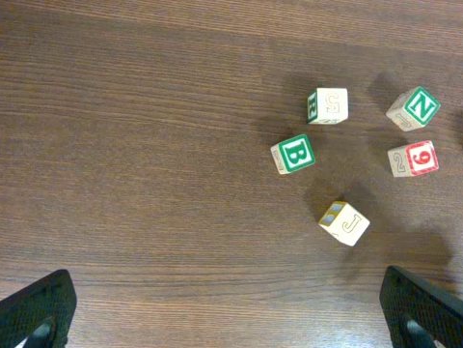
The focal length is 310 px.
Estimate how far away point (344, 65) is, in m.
0.338
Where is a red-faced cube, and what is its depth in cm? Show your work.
Pixel: (413, 159)
Opposite edges: (410, 145), (417, 175)
Size in pixels = √((417 - 410)² + (175 - 145)²) = 31 px
True size ≈ 3.0 cm
Depth = focal length × true size / size in pixels = 310 × 3.0 / 31 = 30.0 cm
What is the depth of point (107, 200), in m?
0.310
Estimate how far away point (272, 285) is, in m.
0.321
